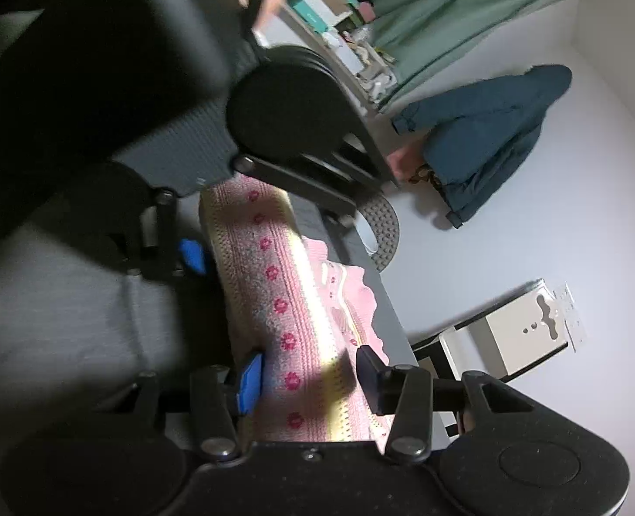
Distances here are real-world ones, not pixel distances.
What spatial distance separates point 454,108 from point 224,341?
3.981 ft

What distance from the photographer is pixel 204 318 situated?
0.210 metres

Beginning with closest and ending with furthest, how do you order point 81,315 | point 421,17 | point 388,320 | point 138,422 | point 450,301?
point 138,422 → point 81,315 → point 388,320 → point 421,17 → point 450,301

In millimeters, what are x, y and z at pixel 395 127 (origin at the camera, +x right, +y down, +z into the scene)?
(302, -511, 1170)

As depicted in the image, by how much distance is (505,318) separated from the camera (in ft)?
4.323

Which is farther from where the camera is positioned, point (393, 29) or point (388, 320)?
point (393, 29)

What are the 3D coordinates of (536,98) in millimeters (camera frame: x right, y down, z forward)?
(940, -707, 1044)

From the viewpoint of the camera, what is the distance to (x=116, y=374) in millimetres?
140

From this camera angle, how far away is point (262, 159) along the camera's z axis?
0.122m

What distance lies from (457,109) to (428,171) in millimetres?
381

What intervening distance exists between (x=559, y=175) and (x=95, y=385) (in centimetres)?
181.1

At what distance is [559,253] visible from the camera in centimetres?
126.4

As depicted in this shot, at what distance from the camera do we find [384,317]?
1.641ft

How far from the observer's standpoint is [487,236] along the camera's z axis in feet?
4.779

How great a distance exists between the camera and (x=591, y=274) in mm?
1166

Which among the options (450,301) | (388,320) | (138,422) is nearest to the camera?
(138,422)

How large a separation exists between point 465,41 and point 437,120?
1.544ft

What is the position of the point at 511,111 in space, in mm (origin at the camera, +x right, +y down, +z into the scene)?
(798, -619, 1074)

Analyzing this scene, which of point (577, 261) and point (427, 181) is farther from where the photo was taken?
point (427, 181)

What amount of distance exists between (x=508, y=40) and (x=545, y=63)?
416mm

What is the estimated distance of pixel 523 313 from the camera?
4.219 ft

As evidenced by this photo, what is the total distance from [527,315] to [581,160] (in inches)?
33.74

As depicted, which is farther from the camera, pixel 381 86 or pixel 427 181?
pixel 427 181
